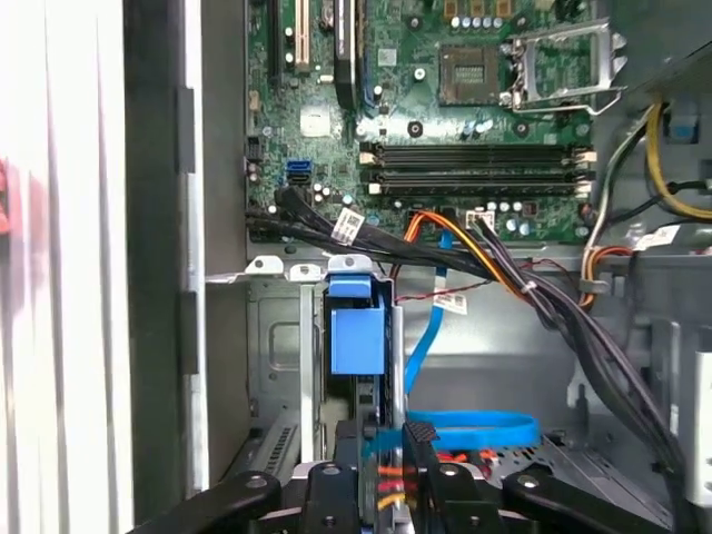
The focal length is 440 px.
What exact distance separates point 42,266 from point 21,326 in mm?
51

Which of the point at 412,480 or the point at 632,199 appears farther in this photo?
the point at 632,199

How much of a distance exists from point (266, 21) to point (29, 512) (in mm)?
418

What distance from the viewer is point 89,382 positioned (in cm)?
34.2

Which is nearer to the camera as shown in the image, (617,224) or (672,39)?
(672,39)

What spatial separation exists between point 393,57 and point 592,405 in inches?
10.58

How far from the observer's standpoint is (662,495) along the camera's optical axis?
8.26 inches

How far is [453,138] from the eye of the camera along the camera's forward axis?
314mm

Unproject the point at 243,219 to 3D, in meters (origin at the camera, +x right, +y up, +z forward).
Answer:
(-0.075, 0.035, 0.300)

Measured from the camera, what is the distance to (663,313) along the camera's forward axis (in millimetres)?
236

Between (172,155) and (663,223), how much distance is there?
0.330m

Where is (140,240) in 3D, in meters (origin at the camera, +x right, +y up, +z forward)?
(-0.078, 0.011, 0.161)

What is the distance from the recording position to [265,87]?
0.314 metres

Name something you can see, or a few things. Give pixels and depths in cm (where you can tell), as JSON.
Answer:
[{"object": "blue carrier", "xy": [357, 334], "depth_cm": 17.7}, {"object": "blue data cable", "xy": [467, 428]}]

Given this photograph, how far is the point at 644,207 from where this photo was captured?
0.316 metres

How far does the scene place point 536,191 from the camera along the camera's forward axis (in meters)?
0.306

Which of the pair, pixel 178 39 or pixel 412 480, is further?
pixel 178 39

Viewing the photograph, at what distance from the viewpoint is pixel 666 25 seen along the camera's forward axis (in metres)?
0.246
